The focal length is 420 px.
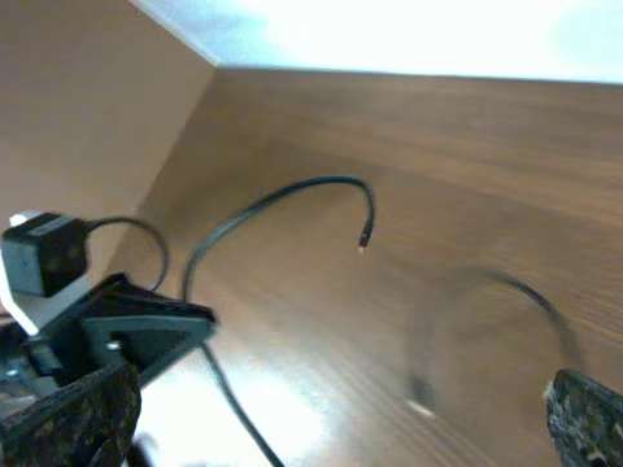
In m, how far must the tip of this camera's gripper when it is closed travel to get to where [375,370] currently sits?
0.406

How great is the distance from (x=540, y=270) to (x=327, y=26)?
0.460 meters

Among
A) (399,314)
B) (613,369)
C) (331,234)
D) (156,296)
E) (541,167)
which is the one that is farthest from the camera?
(331,234)

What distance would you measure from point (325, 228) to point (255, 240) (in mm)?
154

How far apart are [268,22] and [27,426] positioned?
760 mm

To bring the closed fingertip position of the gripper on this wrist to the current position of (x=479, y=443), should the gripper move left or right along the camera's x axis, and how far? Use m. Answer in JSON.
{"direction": "right", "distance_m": 0.147}

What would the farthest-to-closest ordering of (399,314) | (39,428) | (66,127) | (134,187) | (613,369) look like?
(134,187), (66,127), (399,314), (613,369), (39,428)

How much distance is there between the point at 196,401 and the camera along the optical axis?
2.186ft

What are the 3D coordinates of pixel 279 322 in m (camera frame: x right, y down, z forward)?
(-0.044, 0.127, 0.610)

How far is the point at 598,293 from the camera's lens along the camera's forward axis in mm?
353

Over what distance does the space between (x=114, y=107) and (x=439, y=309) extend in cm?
88.9

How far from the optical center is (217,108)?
39.77 inches

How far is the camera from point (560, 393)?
88 mm

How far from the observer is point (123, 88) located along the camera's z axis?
1.002 m

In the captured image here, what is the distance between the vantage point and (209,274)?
2.534ft

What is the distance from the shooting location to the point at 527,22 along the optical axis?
40.0 centimetres

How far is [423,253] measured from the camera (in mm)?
490

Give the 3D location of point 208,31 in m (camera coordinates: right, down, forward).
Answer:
(-0.219, -0.432, 0.919)

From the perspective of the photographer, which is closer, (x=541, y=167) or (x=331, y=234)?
(x=541, y=167)

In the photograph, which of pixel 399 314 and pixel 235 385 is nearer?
pixel 399 314

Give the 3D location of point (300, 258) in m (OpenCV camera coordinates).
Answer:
(-0.015, 0.037, 0.630)

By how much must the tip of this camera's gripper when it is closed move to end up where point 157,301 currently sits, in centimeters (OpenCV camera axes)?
(-11.1, 1.1, 19.9)

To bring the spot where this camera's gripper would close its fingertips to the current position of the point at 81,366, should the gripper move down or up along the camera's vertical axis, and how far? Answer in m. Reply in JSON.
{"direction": "down", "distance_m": 0.050}

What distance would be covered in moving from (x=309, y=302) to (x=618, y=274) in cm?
36.6

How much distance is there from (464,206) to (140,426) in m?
0.645

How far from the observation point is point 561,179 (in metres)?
0.411

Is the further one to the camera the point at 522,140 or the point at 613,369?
the point at 522,140
